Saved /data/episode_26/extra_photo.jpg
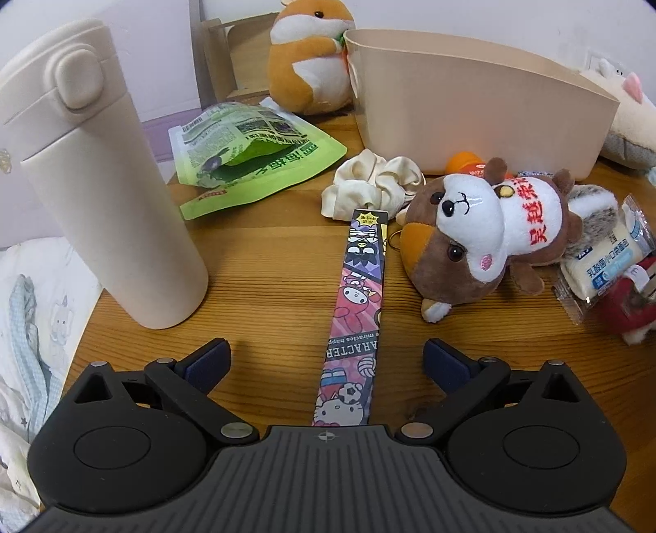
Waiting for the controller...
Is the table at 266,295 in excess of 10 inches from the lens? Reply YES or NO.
NO
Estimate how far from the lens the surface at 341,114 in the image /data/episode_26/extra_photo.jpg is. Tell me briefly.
Roughly 14.5 inches from the viewpoint.
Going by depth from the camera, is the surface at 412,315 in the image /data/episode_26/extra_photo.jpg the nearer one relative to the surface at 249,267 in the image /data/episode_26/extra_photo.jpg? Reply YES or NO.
YES
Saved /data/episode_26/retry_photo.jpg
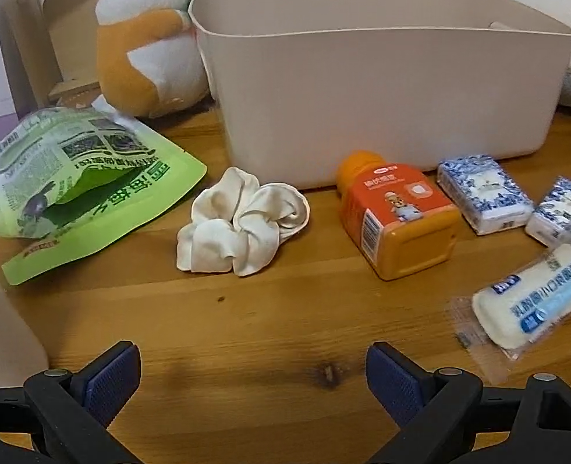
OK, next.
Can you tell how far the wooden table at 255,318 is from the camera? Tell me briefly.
8.8 inches or so.
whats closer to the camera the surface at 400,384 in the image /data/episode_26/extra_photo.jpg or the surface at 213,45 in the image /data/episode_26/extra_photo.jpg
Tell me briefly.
Going with the surface at 400,384 in the image /data/episode_26/extra_photo.jpg.
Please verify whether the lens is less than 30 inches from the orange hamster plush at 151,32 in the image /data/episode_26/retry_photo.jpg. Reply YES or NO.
YES
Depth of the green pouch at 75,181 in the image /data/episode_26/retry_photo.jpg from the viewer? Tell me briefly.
Roughly 10.7 inches.
